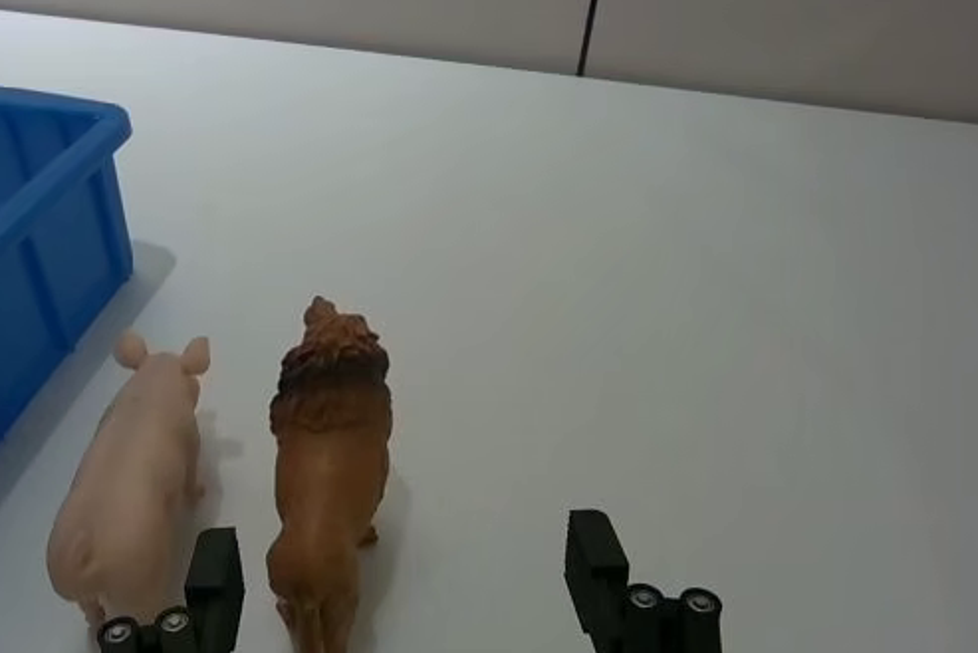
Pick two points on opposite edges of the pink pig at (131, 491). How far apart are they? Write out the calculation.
Real size ≈ 8.5 cm
Endpoints: (95, 627), (168, 354)
Size in the image = √((168 - 95)² + (627 - 354)²) = 283 px
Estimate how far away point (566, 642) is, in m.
0.229
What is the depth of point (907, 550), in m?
0.253
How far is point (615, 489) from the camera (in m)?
0.271
